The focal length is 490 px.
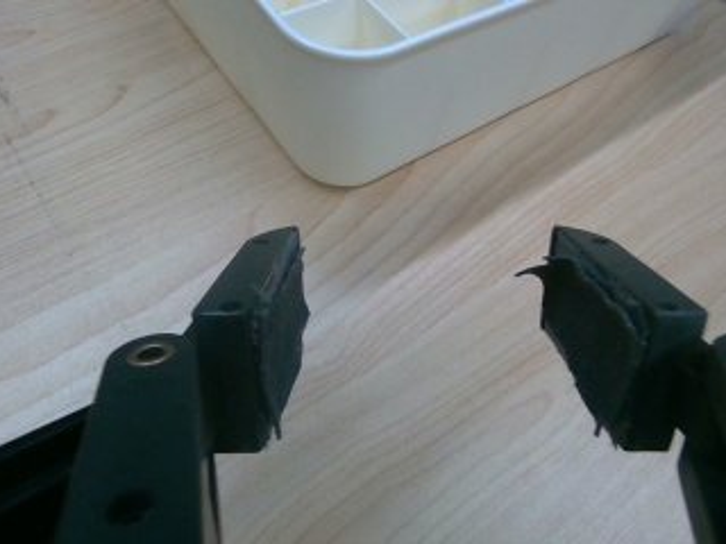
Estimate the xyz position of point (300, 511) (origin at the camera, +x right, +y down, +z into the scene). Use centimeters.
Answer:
(-2.0, 7.6, 15.8)

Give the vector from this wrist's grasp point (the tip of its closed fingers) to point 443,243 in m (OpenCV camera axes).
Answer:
(0.019, -0.014, 0.101)

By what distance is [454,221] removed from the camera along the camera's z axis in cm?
21.8

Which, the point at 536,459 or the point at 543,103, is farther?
the point at 543,103

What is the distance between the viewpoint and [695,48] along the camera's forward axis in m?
0.298

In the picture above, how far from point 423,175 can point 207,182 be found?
9.7 cm

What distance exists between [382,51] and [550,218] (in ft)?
0.375

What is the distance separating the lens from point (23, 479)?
0.068 metres

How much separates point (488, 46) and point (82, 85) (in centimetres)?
19.0

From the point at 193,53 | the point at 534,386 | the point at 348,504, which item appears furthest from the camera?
the point at 193,53

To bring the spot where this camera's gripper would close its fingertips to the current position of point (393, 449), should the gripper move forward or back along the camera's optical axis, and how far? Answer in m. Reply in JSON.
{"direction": "forward", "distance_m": 0.058}

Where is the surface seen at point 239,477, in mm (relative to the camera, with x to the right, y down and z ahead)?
(-40, 67, 162)

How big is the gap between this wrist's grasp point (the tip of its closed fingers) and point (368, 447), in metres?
0.084

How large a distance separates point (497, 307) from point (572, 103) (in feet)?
0.454

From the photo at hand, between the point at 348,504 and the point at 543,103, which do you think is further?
the point at 543,103

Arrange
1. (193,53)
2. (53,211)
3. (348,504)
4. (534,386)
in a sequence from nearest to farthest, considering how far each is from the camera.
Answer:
(348,504) → (534,386) → (53,211) → (193,53)

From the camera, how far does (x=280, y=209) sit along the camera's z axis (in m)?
0.214

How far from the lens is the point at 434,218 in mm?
218

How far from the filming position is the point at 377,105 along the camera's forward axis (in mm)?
178

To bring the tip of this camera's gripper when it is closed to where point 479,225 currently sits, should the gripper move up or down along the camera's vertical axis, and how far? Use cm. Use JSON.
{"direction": "up", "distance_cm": 2.3}

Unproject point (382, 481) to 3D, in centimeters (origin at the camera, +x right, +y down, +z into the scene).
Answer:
(0.7, 7.0, 16.4)

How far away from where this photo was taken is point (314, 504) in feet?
0.523

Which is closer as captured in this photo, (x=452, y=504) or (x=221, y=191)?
(x=452, y=504)

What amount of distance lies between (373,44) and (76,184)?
14.1 cm

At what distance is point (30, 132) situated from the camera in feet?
0.739

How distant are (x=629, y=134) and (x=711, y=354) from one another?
8.84 inches

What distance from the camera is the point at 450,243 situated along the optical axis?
0.212 meters
